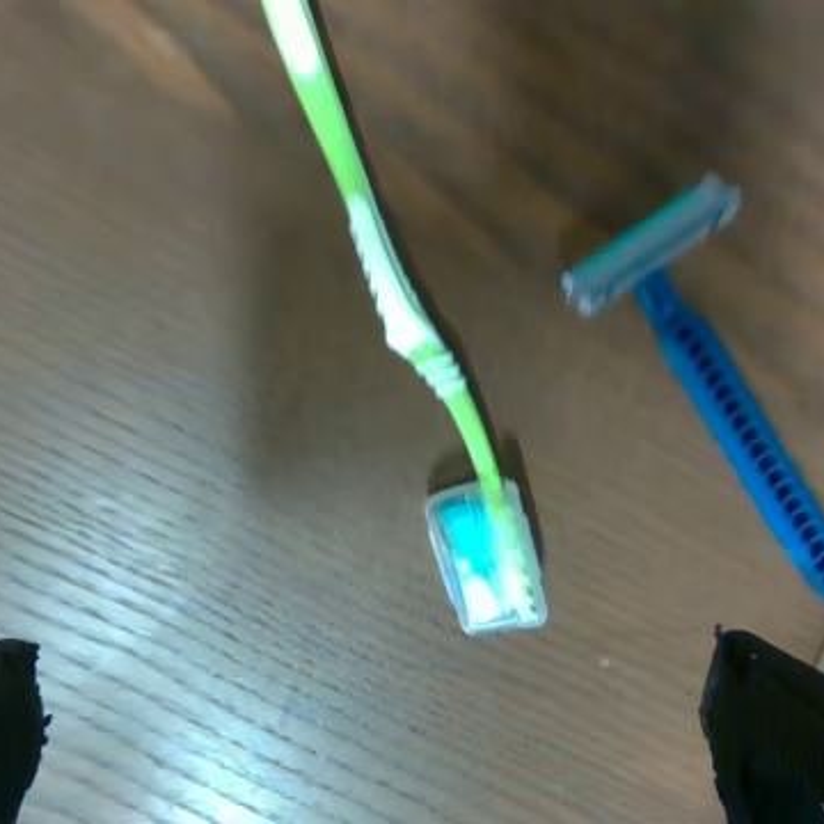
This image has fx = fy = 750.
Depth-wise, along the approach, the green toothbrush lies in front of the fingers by 3 in.
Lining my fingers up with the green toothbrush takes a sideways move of 1 in to the right.
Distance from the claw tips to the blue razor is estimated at 5 in.
